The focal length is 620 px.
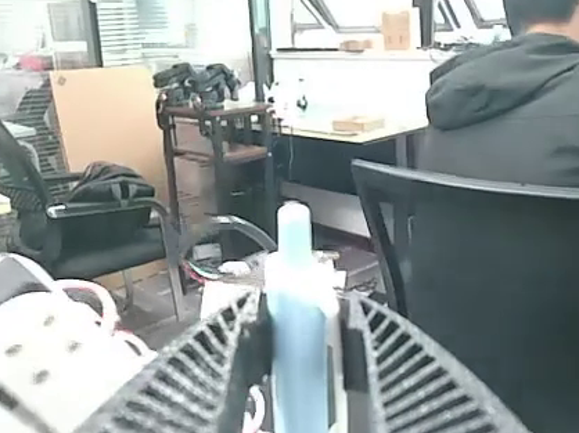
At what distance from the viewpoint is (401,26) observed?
2320 millimetres

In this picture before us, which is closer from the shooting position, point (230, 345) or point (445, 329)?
point (230, 345)

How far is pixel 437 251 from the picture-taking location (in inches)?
29.35

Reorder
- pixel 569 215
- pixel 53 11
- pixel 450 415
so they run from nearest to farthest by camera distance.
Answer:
pixel 450 415 < pixel 569 215 < pixel 53 11

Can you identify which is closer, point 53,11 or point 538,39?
point 538,39

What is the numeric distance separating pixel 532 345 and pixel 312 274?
0.664 m

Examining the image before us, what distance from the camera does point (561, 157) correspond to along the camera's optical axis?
0.694 m

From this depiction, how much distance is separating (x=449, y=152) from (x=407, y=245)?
0.140m

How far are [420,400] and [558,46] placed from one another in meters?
0.794

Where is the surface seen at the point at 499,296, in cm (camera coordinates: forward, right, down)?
(70.3, 24.2, 9.3)

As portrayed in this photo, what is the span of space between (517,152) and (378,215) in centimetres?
19.3

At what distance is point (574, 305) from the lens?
65.9 cm

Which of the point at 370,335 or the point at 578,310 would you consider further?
the point at 578,310

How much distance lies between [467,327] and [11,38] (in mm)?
2313

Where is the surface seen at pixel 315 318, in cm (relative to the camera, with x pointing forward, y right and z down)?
(12.2, 0.5, 2.0)

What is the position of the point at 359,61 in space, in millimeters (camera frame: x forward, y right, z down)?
(2413, 272, -607)

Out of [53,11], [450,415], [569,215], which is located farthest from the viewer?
[53,11]

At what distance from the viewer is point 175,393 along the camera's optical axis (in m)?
0.097

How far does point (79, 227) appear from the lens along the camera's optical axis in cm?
178.4

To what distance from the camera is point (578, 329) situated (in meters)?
0.672

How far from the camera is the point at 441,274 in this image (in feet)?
2.467

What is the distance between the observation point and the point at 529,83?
747mm
